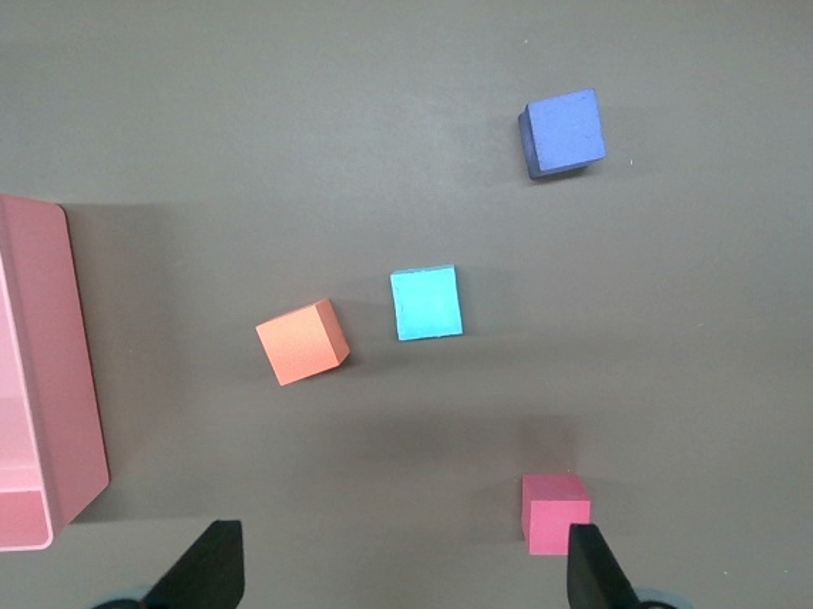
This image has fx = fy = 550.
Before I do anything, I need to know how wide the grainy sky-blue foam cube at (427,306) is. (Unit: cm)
5.6
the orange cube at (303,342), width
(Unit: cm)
7.5
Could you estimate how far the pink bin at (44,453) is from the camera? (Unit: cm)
48.3
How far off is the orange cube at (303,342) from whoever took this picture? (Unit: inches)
19.7
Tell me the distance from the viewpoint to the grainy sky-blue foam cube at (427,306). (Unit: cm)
49.7
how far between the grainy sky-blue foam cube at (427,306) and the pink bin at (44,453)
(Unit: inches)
14.3
